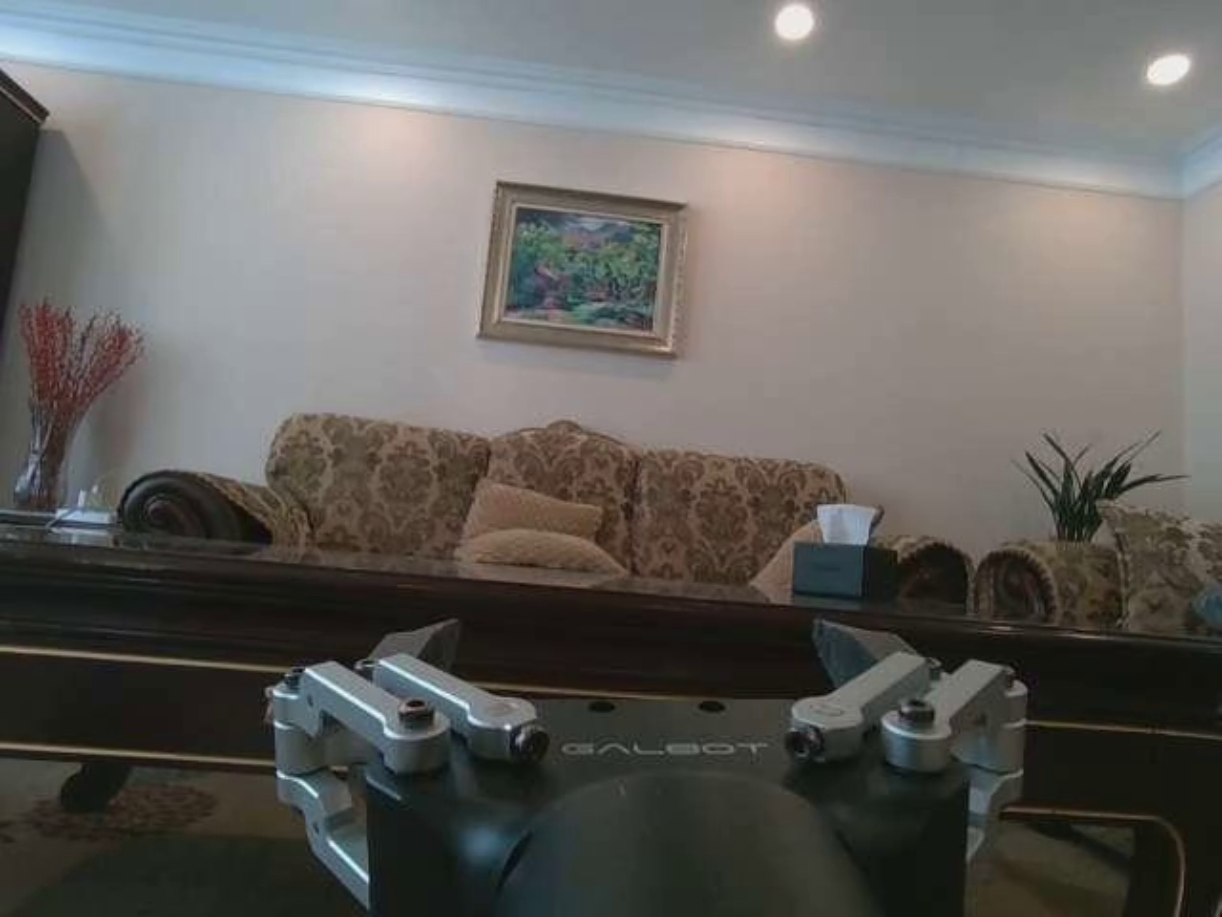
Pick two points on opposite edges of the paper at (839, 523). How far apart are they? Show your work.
Real size ≈ 8.9 cm
Edge pixels: (819, 522), (874, 526)
Apparent size = √((874 − 819)² + (526 − 522)²) = 55 px
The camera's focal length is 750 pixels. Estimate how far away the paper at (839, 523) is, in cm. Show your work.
Depth = focal length × real size / apparent size = 750 × 8.9 / 55 = 121.4 cm
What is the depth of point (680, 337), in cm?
304.9
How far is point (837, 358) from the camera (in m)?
3.082
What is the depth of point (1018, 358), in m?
3.136
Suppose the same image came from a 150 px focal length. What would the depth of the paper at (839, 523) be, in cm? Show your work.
Depth = focal length × real size / apparent size = 150 × 8.9 / 55 = 24.3 cm
